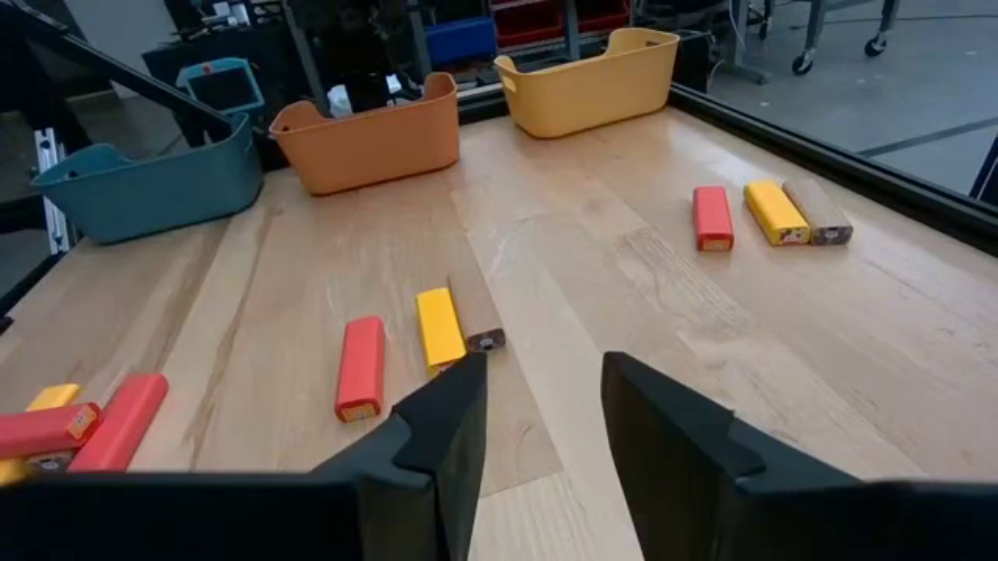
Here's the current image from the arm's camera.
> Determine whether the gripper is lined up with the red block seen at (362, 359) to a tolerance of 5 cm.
No.
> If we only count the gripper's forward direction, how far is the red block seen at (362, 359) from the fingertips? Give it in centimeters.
Something like 17.1 cm.
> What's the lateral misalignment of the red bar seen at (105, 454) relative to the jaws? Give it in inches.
Roughly 8.9 in to the left.
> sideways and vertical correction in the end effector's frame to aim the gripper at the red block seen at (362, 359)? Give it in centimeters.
It's 9.4 cm to the left and 9.3 cm down in the gripper's frame.
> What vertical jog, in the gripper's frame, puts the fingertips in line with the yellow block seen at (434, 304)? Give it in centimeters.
It's 7.6 cm down.
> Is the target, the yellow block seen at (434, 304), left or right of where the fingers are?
Left.
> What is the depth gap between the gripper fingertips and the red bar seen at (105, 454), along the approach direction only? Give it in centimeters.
Looks like 12.5 cm.
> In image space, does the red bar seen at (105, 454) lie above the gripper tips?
No.
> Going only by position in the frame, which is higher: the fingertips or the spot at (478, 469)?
In the frame, the fingertips appear higher than the spot at (478, 469).
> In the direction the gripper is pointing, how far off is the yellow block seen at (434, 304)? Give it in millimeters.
The yellow block seen at (434, 304): 214 mm.
